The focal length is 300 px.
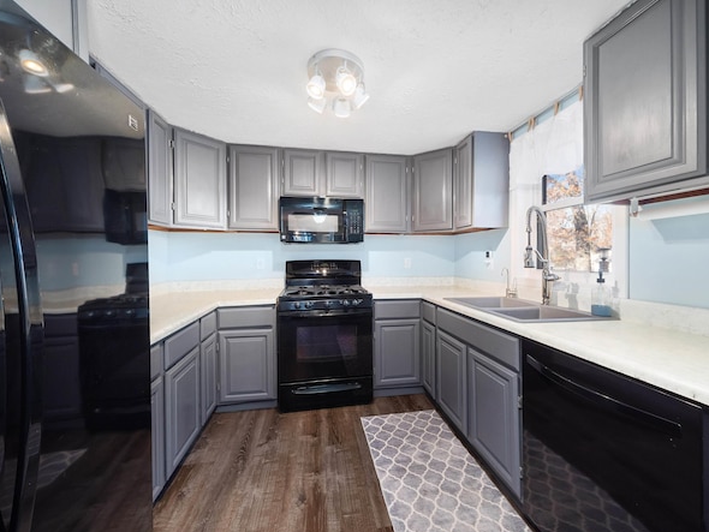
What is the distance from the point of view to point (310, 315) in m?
2.43

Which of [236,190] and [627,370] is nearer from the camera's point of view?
[627,370]

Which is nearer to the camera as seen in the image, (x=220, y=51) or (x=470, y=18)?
(x=470, y=18)

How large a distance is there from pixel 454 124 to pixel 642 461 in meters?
2.12

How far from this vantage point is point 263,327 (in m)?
2.45

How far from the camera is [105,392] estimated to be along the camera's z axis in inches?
30.9

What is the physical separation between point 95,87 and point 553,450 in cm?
192

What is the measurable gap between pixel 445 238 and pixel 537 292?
1.31 m

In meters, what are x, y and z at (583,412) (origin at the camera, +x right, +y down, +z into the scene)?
(0.83, 0.53, 1.06)

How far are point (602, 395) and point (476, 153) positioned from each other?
76.0 inches

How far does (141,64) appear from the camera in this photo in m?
1.56

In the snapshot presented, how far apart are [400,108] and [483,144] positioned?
0.83m

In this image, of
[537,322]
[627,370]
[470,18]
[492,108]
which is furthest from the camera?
[492,108]

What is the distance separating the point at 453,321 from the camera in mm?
2040

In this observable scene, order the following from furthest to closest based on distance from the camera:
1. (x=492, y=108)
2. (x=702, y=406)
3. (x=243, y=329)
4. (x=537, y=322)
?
(x=243, y=329) → (x=492, y=108) → (x=537, y=322) → (x=702, y=406)

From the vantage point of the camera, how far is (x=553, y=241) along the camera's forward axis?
202 centimetres

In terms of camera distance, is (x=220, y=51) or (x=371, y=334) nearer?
(x=220, y=51)

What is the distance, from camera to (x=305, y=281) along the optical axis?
299 cm

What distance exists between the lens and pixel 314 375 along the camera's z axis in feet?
8.08

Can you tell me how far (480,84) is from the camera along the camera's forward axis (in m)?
1.67

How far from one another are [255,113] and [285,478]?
230 centimetres

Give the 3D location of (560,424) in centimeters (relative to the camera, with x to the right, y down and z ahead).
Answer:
(82, 62, 117)

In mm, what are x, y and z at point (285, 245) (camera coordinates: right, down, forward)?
(-687, -213, 3061)
